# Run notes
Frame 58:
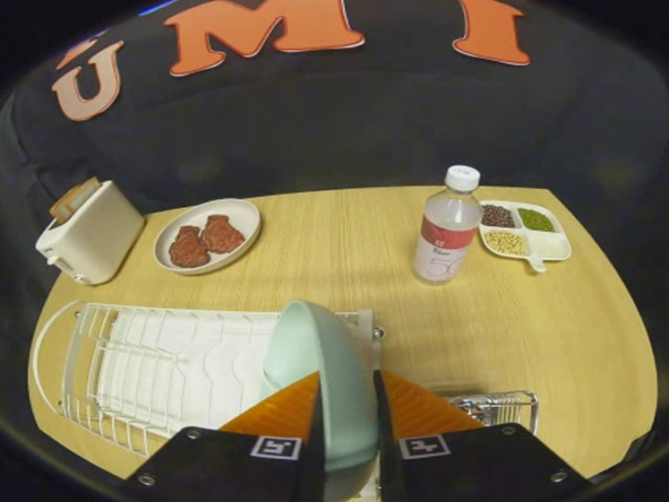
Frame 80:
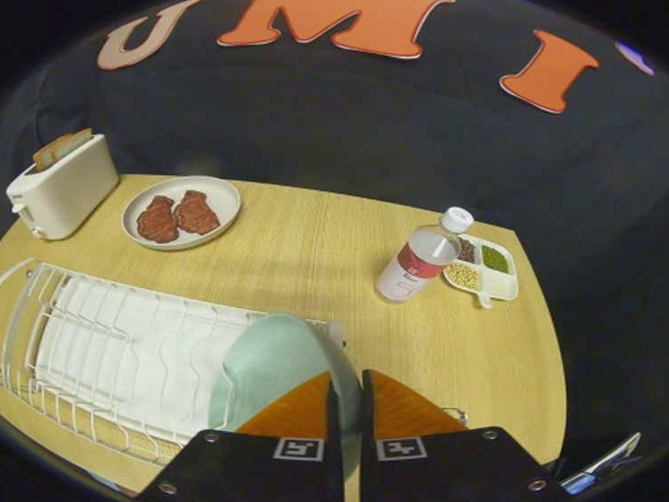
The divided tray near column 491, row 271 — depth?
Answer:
Approximately 48.1 cm.
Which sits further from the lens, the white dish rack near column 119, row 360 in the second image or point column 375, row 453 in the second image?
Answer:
The white dish rack near column 119, row 360 in the second image is the farther one.
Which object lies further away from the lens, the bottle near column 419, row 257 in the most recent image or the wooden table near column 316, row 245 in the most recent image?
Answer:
The wooden table is deeper.
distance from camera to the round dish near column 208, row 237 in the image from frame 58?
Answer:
45.9 cm, roughly.
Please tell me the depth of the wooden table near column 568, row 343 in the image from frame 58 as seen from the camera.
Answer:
About 28.8 cm.
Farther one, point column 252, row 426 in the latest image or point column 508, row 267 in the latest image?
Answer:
Point column 508, row 267 in the latest image is deeper.
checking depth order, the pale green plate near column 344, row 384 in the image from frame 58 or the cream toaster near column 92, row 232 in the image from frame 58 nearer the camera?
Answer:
The pale green plate is the nearer one.
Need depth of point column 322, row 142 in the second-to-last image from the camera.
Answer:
Approximately 49.2 cm.
